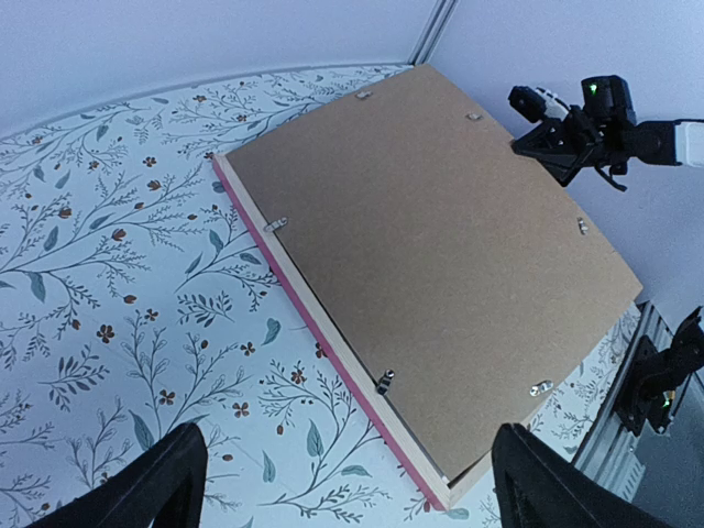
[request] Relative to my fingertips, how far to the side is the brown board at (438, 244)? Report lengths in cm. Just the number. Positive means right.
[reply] +8.5
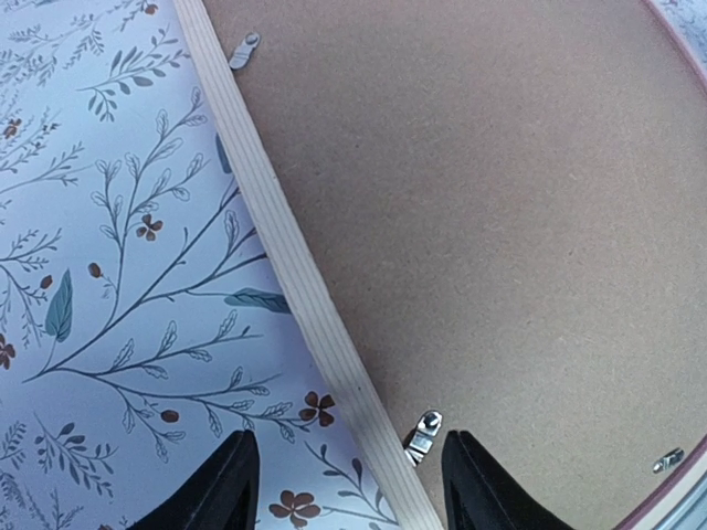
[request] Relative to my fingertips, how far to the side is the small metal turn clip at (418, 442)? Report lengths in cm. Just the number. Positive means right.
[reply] +2.6
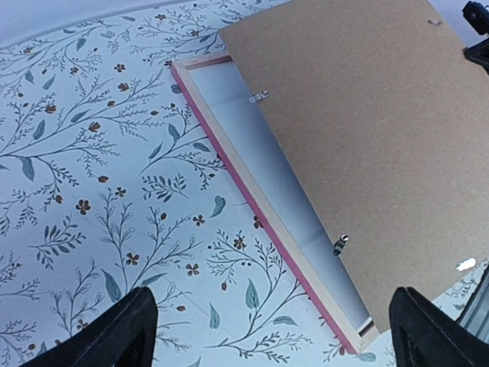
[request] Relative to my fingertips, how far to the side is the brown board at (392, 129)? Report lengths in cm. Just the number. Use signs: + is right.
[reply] +12.9
